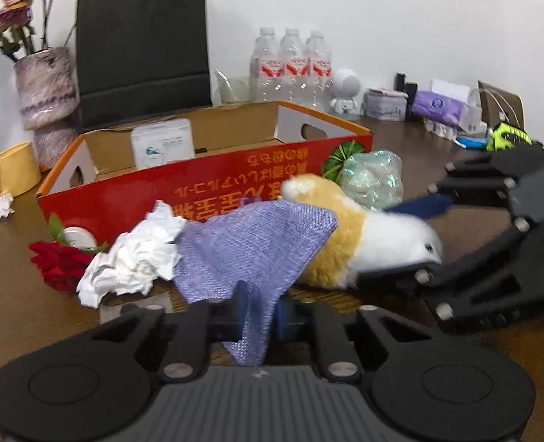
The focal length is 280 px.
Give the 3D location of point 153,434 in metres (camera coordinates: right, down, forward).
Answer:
(-0.021, 0.039, 0.036)

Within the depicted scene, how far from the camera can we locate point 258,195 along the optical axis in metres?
0.258

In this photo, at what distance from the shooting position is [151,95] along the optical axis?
44.6cm

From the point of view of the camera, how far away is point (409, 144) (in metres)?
0.507

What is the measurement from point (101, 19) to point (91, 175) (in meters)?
0.304

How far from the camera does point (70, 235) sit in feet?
0.589

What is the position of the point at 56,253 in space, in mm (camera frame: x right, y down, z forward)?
(-147, 23, 151)

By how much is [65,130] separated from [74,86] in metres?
0.090

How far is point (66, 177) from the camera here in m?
0.238

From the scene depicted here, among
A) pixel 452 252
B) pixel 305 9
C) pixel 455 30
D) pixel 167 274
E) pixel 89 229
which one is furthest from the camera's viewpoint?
pixel 455 30

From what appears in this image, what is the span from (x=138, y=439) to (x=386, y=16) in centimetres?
92.1

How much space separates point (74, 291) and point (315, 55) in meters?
0.652

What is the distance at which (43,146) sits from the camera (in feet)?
1.325

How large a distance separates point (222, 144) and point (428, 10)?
0.837 meters

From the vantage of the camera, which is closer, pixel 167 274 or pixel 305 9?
pixel 167 274

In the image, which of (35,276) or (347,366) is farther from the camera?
(35,276)

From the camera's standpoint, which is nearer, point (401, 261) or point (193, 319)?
point (193, 319)

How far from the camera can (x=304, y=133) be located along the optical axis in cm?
40.7

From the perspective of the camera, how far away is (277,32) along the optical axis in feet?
1.836

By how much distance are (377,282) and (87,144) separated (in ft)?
1.368

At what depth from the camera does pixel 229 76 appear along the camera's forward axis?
58.8cm

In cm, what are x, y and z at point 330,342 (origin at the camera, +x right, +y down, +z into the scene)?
(1.7, 3.4, 7.3)

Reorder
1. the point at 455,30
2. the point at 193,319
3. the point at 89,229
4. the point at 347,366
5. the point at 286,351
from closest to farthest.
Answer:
1. the point at 347,366
2. the point at 193,319
3. the point at 286,351
4. the point at 89,229
5. the point at 455,30
